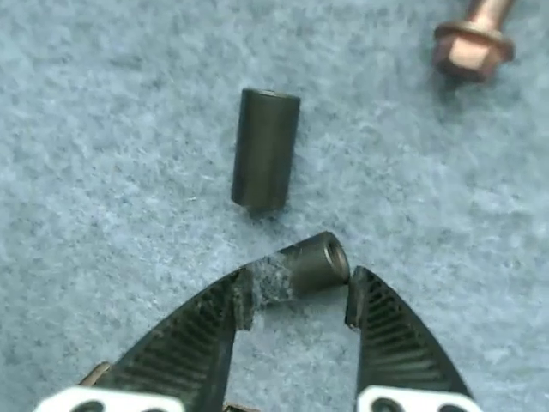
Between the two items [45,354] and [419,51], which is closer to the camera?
[419,51]

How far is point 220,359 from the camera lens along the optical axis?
0.092 meters

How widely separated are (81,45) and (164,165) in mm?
50

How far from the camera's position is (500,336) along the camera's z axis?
12.3 cm

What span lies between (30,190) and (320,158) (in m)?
0.116

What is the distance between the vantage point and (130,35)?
0.424 ft

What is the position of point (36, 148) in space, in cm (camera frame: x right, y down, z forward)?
(-9.5, -2.2, 14.8)

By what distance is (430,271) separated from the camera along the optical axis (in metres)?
0.123

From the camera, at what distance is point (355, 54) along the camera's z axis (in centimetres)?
11.4

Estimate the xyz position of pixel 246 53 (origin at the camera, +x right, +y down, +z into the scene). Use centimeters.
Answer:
(-1.2, -4.8, 12.2)

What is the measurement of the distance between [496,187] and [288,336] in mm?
84

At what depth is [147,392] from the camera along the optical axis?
0.076 metres

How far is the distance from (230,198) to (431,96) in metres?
0.071

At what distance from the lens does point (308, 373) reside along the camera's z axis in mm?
142

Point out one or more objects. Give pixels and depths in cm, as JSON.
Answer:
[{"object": "black sleeve", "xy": [315, 262], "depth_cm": 11.4}]

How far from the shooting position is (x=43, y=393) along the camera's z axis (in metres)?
0.177

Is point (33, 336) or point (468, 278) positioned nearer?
point (468, 278)

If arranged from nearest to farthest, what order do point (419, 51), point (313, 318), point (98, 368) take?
point (419, 51) < point (313, 318) < point (98, 368)
